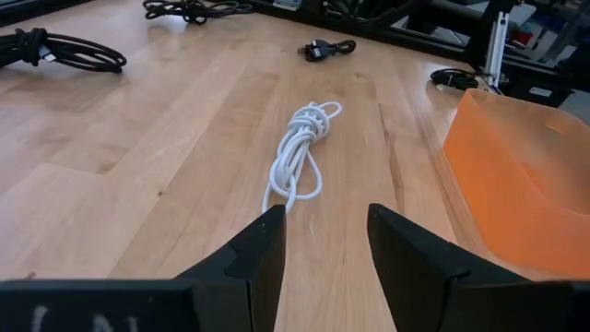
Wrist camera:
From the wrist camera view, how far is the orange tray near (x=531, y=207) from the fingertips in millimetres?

around 180 mm

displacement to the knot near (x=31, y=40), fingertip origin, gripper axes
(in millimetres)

left: 268 mm / up: 75 mm / forward: 214 mm

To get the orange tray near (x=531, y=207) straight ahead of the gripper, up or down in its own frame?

down

